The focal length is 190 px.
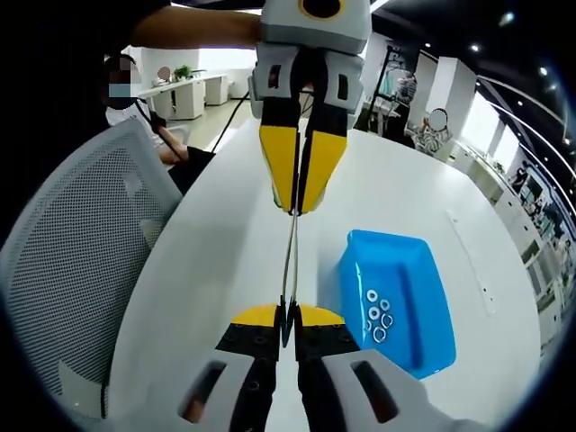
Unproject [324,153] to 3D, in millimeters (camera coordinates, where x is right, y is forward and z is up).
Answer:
(19, 98, 36)

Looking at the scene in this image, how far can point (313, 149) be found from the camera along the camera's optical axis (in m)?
0.098

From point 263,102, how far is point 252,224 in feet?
0.599

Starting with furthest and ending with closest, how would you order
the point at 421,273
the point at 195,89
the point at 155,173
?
1. the point at 195,89
2. the point at 155,173
3. the point at 421,273

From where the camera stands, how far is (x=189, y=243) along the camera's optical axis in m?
0.220

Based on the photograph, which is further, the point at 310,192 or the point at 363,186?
the point at 363,186

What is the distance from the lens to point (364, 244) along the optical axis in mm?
211

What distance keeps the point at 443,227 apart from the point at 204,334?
47.3 cm

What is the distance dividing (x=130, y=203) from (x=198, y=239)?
4.59 inches

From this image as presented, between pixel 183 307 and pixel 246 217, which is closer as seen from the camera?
pixel 183 307

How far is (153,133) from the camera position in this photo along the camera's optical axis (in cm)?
65.2

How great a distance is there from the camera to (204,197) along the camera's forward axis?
28.3 centimetres

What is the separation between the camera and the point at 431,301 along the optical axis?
6.51 inches

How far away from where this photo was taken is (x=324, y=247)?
248 mm

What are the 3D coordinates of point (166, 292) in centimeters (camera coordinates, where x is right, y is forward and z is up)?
(-13.6, 17.0, -8.1)

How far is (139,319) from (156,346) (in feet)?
0.121

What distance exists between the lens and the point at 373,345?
0.157 metres

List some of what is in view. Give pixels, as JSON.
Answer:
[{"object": "thin tweezers", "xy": [291, 261]}]
